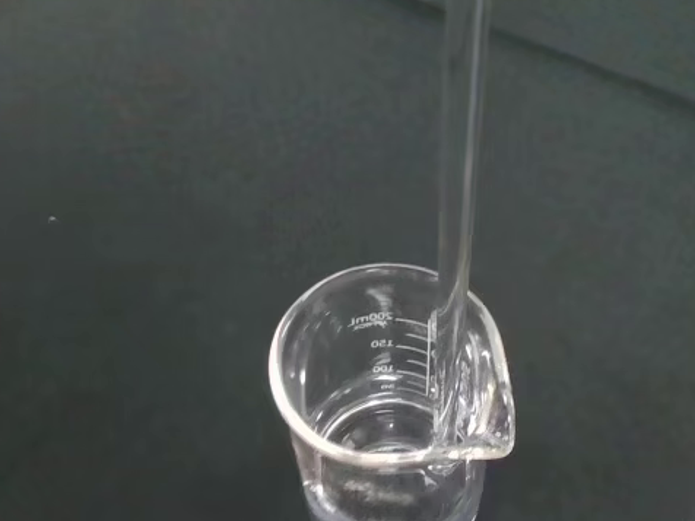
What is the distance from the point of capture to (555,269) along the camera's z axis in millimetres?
388

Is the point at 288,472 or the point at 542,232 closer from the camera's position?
the point at 288,472

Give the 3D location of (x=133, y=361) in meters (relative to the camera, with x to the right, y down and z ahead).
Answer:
(-0.089, 0.042, 0.372)

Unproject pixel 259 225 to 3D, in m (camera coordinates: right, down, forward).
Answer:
(-0.041, -0.016, 0.413)

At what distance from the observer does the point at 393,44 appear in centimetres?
48.7

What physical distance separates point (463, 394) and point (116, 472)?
0.141 meters

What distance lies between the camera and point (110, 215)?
42.3cm

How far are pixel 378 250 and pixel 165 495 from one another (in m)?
0.140

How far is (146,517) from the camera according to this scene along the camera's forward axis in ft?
1.084

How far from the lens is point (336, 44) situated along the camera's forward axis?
490mm

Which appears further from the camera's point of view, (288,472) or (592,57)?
(592,57)

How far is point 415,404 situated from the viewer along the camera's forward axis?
1.058 feet

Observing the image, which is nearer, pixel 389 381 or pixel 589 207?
pixel 389 381

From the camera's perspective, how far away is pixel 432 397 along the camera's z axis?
318 millimetres

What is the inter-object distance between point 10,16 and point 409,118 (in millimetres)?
246

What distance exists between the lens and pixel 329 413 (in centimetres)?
31.4

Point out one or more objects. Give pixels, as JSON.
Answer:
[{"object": "glass rod", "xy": [462, 156]}]

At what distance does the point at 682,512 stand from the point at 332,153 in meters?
0.226
